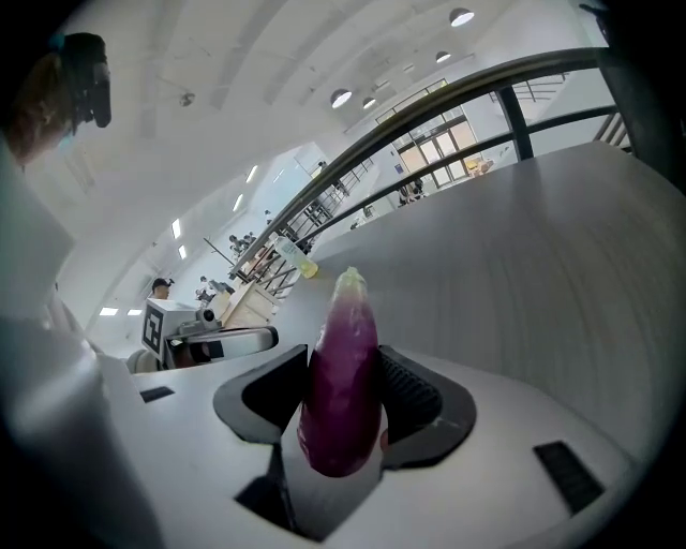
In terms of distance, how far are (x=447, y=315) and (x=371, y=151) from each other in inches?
24.06

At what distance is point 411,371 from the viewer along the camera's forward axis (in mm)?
65

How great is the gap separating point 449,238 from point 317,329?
0.374 metres

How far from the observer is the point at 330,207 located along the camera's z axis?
4630 mm

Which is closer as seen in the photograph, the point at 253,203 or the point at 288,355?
the point at 288,355

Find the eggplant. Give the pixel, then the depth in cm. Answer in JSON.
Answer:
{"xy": [345, 342], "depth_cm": 9.5}

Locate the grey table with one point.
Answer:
(536, 236)

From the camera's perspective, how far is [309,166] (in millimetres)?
4761

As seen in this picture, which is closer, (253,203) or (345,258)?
(345,258)

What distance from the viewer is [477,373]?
0.123 meters

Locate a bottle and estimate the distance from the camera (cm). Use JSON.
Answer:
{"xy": [292, 255], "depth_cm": 58.6}

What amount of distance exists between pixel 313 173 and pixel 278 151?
73.31 inches

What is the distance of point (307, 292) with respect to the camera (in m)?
0.565

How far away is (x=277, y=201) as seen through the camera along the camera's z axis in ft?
17.809

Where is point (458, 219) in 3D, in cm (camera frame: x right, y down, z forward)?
(26.8, -10.8, 32.2)

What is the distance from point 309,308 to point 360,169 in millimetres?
6231

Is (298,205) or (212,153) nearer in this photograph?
(298,205)

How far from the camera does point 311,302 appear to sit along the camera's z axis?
0.493m

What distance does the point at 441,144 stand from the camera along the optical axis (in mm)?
4778

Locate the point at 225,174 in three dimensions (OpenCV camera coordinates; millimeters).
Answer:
(-2075, -1601, 2211)

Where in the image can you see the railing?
[483, 77]
